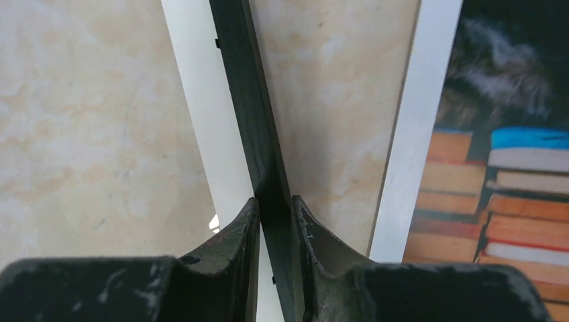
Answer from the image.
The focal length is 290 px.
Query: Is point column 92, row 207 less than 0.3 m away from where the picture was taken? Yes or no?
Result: Yes
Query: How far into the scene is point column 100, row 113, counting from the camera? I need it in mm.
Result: It's roughly 167 mm from the lens.
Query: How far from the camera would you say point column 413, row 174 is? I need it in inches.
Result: Point column 413, row 174 sits about 5.6 in away.
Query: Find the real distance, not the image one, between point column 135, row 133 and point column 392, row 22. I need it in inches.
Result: It's about 5.8 in.
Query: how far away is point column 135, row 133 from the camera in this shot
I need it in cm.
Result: I'd say 16.5 cm.
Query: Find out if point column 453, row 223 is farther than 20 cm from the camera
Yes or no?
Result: No
